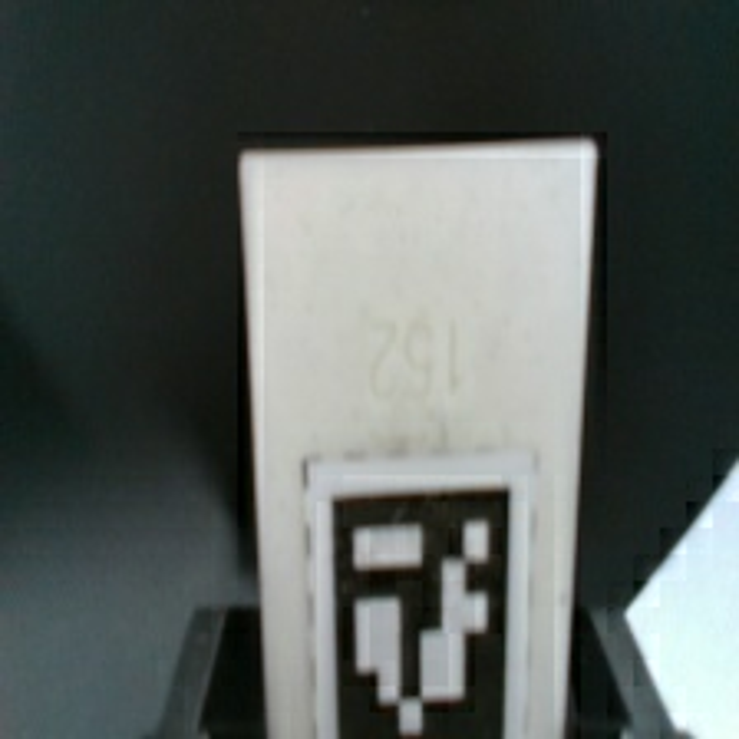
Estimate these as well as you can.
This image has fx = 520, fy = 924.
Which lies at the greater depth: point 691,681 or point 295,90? Point 691,681.
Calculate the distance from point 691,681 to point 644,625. About 0.015 m.
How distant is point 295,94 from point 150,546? About 0.050 m.
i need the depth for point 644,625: About 0.107 m.
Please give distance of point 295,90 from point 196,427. About 0.036 m.
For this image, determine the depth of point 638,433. About 0.100 m.
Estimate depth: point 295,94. About 0.083 m.
